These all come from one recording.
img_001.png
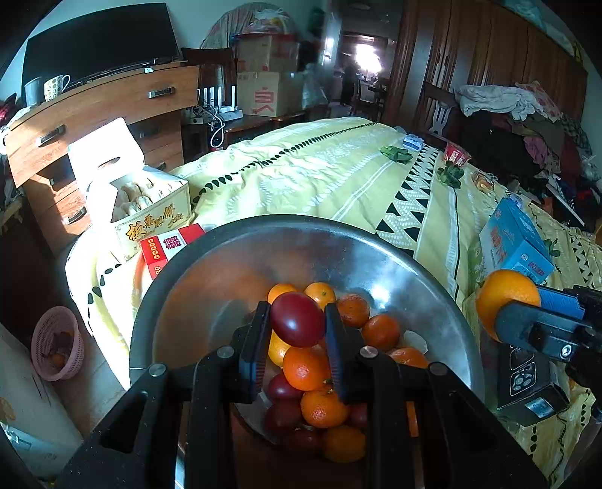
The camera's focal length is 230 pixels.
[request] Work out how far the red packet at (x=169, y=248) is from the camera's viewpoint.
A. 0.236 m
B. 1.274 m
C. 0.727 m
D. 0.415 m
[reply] A
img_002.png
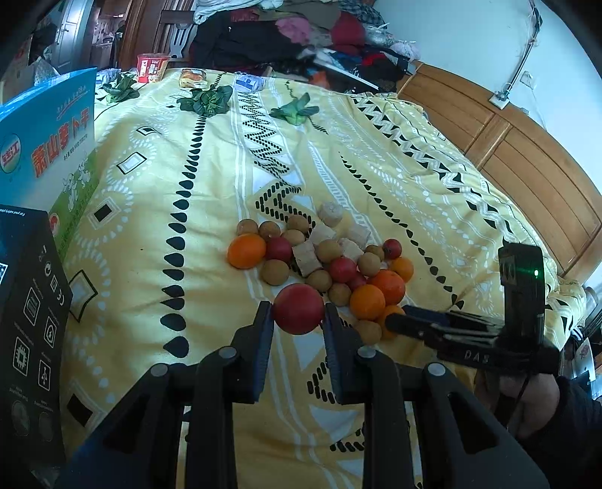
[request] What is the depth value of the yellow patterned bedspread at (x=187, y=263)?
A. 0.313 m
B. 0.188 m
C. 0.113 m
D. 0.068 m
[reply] B
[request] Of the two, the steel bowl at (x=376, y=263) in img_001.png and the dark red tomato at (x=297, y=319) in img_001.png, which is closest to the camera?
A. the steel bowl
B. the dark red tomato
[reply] B
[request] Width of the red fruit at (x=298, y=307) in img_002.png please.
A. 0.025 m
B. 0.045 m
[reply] A
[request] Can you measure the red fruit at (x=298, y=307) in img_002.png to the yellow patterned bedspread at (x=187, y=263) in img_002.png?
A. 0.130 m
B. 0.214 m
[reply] A
